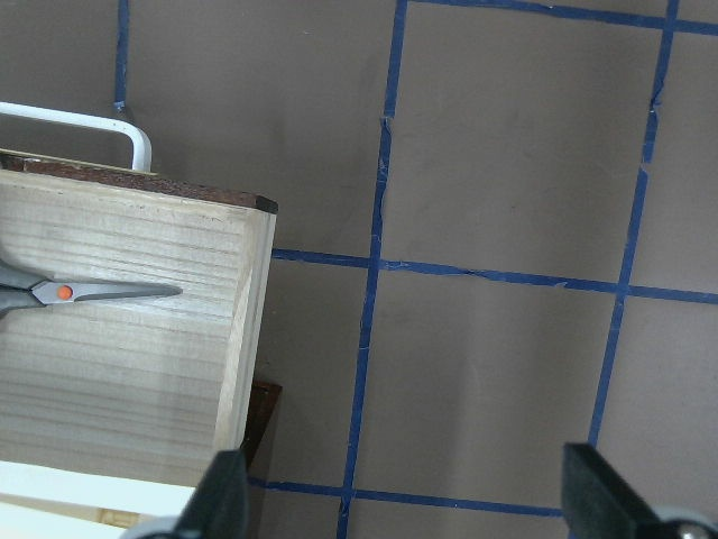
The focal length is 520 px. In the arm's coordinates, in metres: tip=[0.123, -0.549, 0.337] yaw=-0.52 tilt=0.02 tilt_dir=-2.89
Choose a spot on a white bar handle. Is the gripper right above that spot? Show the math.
White bar handle: at (58, 117)
Going straight down, the gripper lands at: (380, 292)
Error right in the image: about -0.211 m
Error up in the image: about 0.142 m
Image right, in the arm's axes = (cos(yaw), sin(yaw)) = (cos(-0.52), sin(-0.52)) = (0.868, -0.497)
Image up, in the arm's axes = (-sin(yaw), cos(yaw)) = (0.497, 0.868)
Move = error right * image right + error up * image up = -0.211 * (0.868, -0.497) + 0.142 * (0.497, 0.868) = (-0.113, 0.228) m
New position = tip + move = (0.123, -0.549) + (-0.113, 0.228) = (0.010, -0.321) m
Distance to move = sqrt((-0.113)^2 + 0.228^2) = 0.254 m
Lined up (within 0.02 m)? 0.254 >= 0.02, so no
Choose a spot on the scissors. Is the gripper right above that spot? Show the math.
Scissors: at (24, 291)
Going straight down, the gripper lands at: (380, 292)
Error right in the image: about -0.257 m
Error up in the image: about 0.024 m
Image right, in the arm's axes = (cos(yaw), sin(yaw)) = (cos(-0.52), sin(-0.52)) = (0.868, -0.497)
Image up, in the arm's axes = (-sin(yaw), cos(yaw)) = (0.497, 0.868)
Move = error right * image right + error up * image up = -0.257 * (0.868, -0.497) + 0.024 * (0.497, 0.868) = (-0.211, 0.149) m
New position = tip + move = (0.123, -0.549) + (-0.211, 0.149) = (-0.088, -0.400) m
Distance to move = sqrt((-0.211)^2 + 0.149^2) = 0.258 m
Lined up (within 0.02 m)? 0.258 >= 0.02, so no
